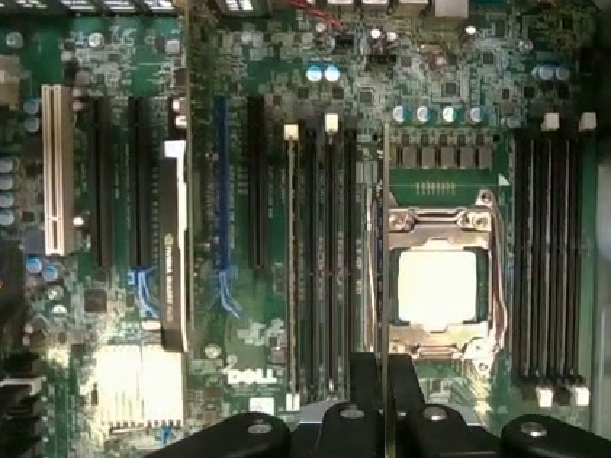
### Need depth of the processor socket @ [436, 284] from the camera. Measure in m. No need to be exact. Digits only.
0.30

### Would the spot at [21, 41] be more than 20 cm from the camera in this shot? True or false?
true

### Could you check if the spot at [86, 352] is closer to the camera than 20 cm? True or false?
false

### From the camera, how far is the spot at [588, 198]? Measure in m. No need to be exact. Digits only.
0.31

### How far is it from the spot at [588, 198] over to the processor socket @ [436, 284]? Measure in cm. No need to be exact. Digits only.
10

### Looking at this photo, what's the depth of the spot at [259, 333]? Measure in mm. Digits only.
315

